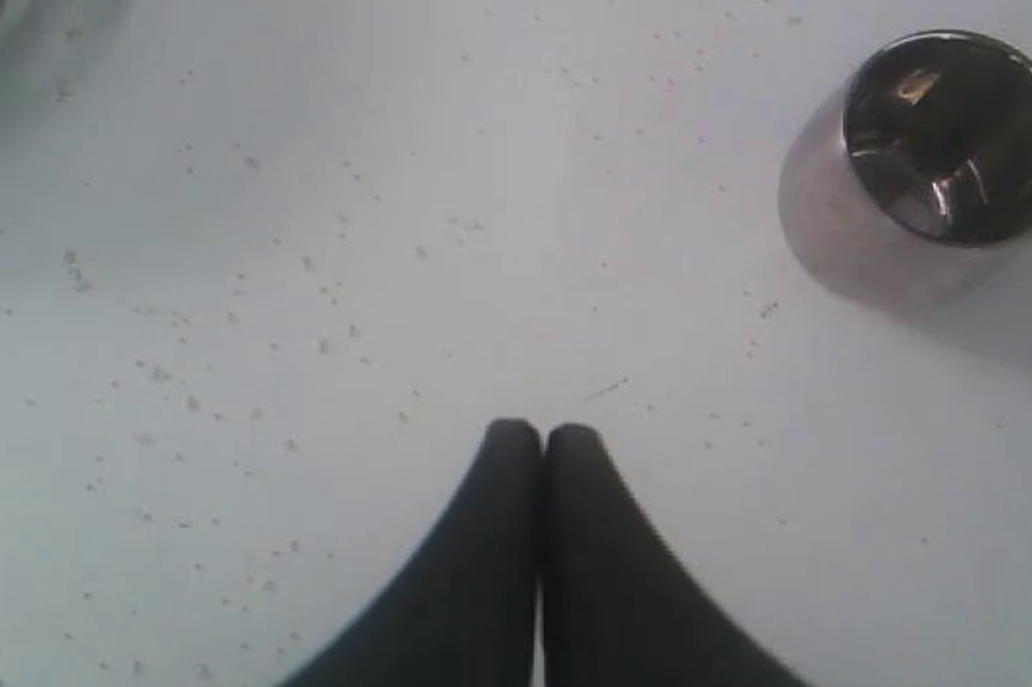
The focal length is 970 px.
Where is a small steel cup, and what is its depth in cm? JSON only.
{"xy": [938, 160], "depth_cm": 32.3}
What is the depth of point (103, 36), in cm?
37.0
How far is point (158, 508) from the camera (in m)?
0.31
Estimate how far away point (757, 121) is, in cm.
36.4
